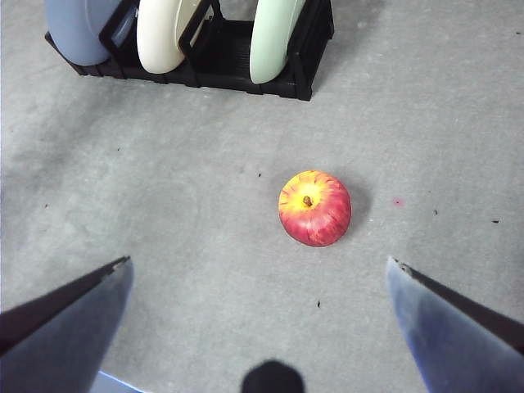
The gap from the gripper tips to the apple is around 22.0 cm.
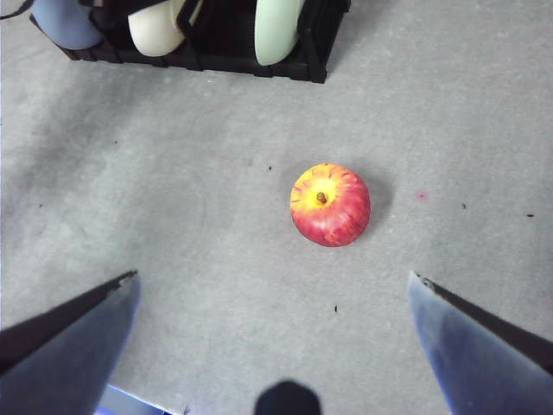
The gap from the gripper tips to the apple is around 20.5 cm.
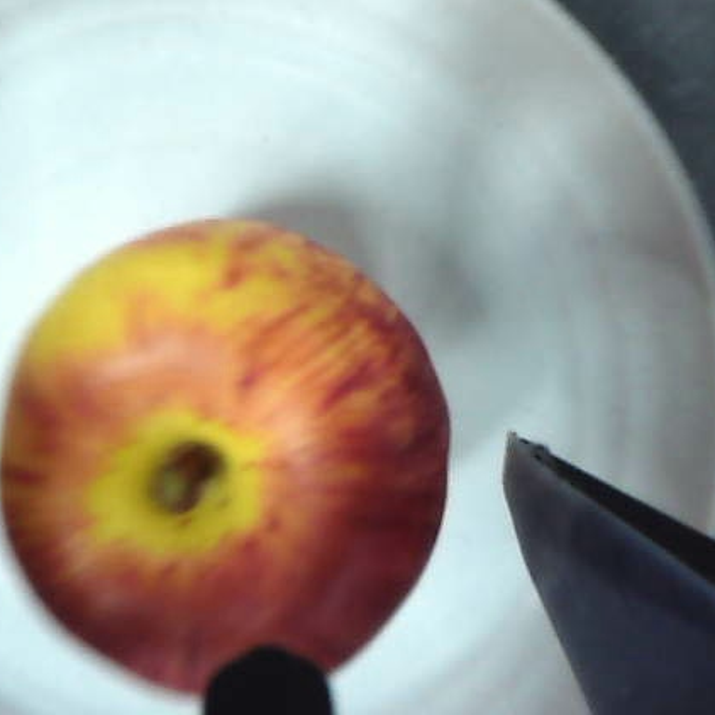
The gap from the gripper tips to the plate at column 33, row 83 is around 9.0 cm.
